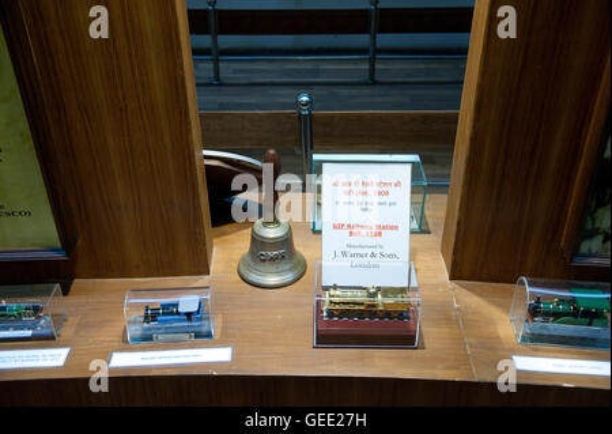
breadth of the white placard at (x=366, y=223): 19.8 centimeters.
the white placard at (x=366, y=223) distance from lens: 198.7 centimeters.
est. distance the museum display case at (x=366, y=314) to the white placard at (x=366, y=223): 20.5 centimeters.
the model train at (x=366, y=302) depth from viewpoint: 199.0 centimeters.
